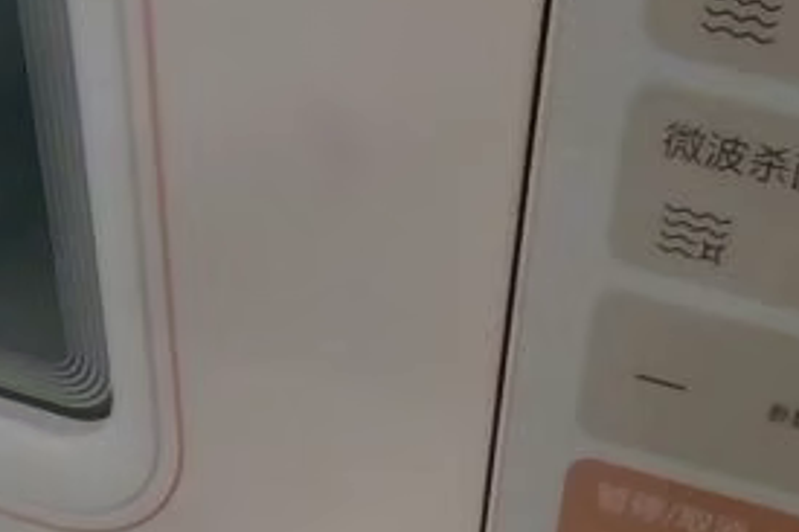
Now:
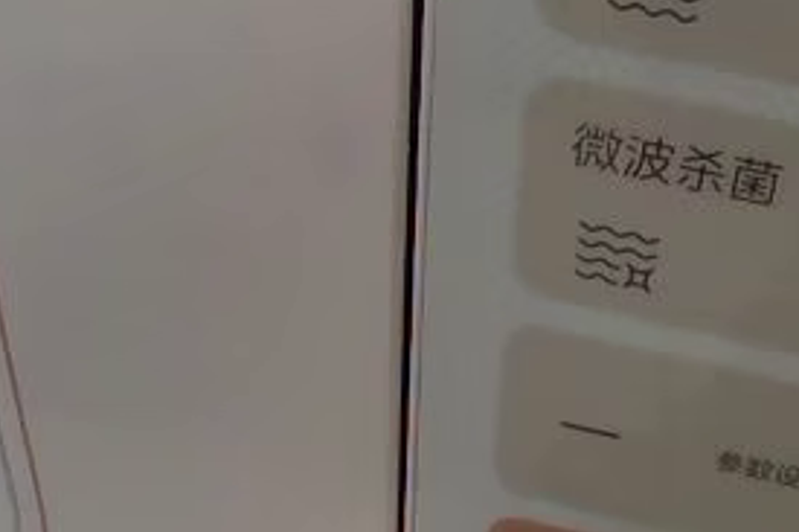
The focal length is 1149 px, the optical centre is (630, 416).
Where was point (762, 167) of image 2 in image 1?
out of view
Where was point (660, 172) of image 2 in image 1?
[735, 165]
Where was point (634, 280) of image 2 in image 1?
[707, 254]
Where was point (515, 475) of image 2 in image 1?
[594, 420]
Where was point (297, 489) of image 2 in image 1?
[404, 428]
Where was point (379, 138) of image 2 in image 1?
[503, 128]
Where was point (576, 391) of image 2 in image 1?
[652, 347]
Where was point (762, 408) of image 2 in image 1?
out of view
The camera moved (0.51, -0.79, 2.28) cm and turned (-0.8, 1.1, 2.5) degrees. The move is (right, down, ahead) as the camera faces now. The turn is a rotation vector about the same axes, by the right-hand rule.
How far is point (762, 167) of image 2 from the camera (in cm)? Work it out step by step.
Match in image 1: out of view, so can't triangulate
Depth by eye ≈ 10.3 cm
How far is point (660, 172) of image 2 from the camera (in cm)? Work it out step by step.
Match in image 1: (735, 165)
Lens distortion: small
With the camera's turn undone = (735, 165) rotated by (0.8, -1.1, -2.5) degrees = (702, 145)
Parallax in x = 702 - 660 = 42 px
Pixels from centre = 702 - 630 = 72 px
Depth = (focal length × move right - pixels from centre × move ahead) / parallax = (1149 × 0.51 - 72 × 2.28) / 42 = (585.99 - 164.16) / 42 = 421.83 / 42 = 10.0 cm
